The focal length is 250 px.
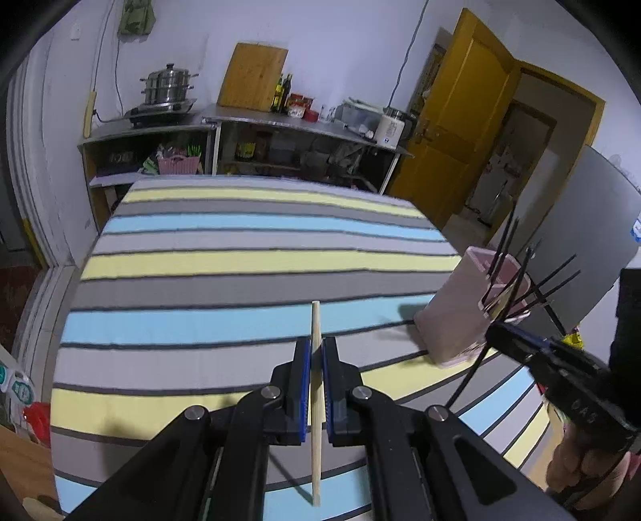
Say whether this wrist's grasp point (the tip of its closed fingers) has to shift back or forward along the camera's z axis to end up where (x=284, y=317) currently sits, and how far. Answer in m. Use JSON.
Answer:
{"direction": "forward", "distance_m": 0.166}

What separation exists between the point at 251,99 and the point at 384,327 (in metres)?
1.461

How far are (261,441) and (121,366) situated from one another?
0.764ft

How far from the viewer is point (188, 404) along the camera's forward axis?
0.629ft

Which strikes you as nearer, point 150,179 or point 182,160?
point 150,179

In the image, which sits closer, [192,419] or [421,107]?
[192,419]

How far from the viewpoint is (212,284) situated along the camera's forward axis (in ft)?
0.981

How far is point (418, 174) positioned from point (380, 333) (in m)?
1.572

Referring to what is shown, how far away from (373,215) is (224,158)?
1151 millimetres

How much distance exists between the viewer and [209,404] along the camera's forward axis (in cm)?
20.0

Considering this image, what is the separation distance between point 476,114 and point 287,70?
133.9cm

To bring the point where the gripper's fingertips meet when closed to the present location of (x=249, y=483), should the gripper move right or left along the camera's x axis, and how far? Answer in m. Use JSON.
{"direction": "left", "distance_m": 0.016}

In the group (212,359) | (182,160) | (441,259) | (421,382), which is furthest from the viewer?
(182,160)

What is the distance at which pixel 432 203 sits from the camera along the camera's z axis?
1.774 meters

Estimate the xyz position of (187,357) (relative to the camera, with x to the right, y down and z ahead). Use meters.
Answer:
(-0.137, 0.082, 0.225)

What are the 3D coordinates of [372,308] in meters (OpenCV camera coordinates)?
(0.079, 0.042, 0.345)

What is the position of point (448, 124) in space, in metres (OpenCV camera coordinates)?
(0.883, -1.047, 1.238)

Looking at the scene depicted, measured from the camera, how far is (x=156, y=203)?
380 millimetres

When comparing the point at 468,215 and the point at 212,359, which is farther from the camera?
the point at 468,215

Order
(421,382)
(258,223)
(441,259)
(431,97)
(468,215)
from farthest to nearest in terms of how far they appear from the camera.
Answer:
1. (468,215)
2. (431,97)
3. (441,259)
4. (258,223)
5. (421,382)

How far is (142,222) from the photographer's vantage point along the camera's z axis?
1.103 feet

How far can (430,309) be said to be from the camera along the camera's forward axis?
325 mm

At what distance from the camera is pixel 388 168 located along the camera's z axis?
4.481 feet

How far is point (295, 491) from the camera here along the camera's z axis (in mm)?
163

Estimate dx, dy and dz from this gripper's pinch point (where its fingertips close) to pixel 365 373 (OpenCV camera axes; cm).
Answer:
(5.7, 7.6, 14.0)

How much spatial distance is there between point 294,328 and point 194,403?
5.71 inches

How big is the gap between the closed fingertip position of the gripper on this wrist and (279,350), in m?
0.147
